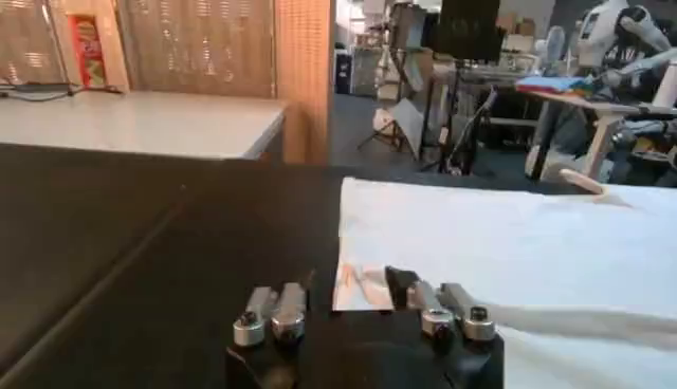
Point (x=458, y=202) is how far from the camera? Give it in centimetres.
45.5
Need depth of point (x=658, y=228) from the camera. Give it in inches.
15.6
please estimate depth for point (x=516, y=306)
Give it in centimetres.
26.5
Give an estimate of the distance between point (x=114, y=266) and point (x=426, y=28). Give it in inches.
124.8
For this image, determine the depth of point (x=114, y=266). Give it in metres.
0.312
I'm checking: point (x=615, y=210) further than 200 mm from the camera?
Yes.
